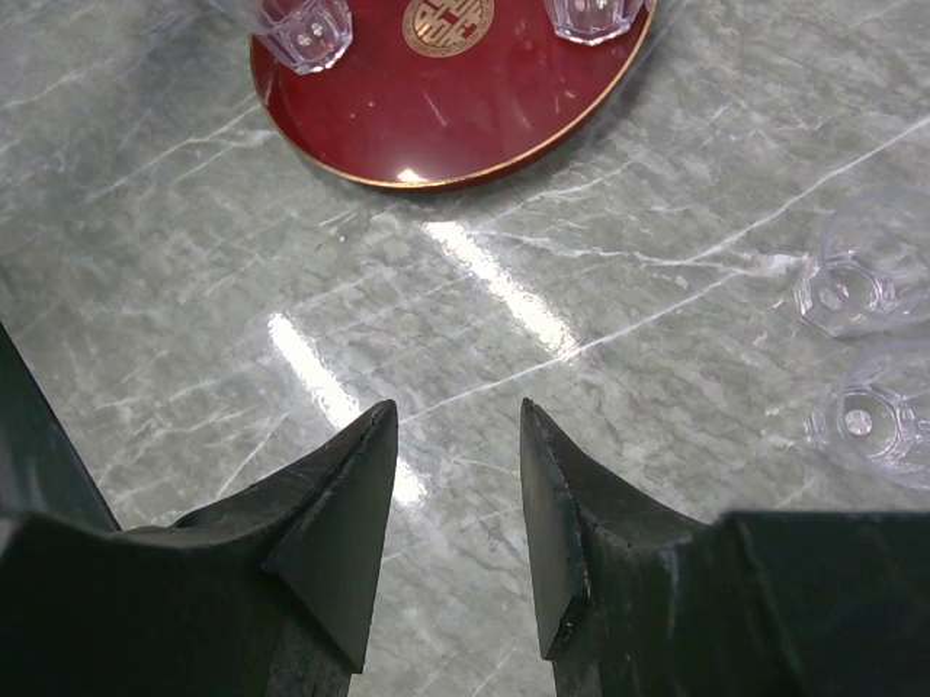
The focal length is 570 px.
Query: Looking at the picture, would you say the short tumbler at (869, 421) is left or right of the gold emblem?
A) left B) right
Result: B
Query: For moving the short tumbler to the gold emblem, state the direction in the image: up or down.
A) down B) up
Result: B
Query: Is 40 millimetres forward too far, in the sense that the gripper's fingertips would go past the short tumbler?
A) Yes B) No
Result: B
